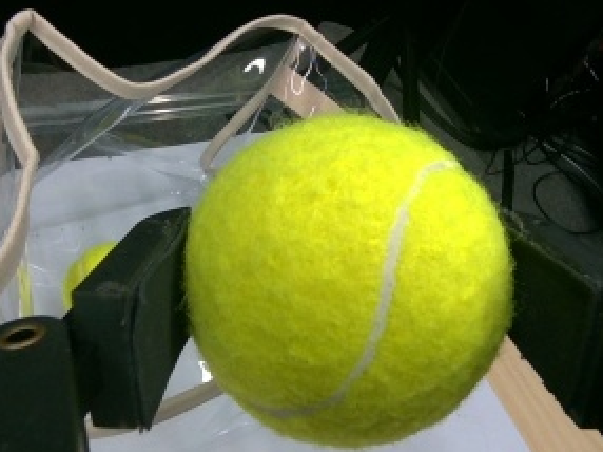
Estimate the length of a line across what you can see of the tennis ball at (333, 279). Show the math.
Actual span ≈ 5.8 cm
Opposite edges: (186, 279), (511, 279)
Span in the image = 511 - 186 = 325 px
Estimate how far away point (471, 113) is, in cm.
160.8
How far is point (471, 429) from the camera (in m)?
0.373
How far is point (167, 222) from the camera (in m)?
0.092
